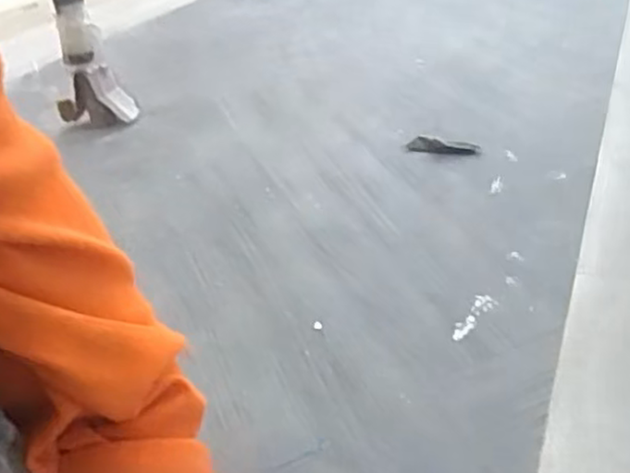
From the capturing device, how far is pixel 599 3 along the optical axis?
160.8cm

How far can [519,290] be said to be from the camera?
0.724m

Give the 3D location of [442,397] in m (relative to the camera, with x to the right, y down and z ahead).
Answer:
(0.120, 0.145, 0.614)

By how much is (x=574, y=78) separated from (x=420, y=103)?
0.315m

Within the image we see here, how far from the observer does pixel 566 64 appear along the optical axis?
1291 millimetres

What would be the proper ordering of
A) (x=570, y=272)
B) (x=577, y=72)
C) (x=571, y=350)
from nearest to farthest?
(x=571, y=350), (x=570, y=272), (x=577, y=72)

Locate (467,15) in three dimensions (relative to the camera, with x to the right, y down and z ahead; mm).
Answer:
(394, -562, 1658)

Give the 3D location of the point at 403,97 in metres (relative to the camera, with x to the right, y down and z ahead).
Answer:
(0.168, -0.251, 1.204)

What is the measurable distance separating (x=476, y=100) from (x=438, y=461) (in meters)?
0.752

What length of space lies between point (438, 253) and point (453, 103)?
45.3 cm

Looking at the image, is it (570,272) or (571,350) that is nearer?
(571,350)

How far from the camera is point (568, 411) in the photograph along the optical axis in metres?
0.573

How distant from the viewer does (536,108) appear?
1.111 meters

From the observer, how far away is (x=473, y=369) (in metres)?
0.639

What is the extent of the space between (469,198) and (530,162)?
5.38 inches

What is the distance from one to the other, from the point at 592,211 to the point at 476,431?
1.304 ft

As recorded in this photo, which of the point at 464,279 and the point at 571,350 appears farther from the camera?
the point at 464,279

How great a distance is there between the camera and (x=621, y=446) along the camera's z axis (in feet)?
1.746

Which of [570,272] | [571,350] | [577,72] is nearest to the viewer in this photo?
[571,350]

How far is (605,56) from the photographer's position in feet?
4.332

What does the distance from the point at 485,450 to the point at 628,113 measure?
2.408 ft

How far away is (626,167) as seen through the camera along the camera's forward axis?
0.902m
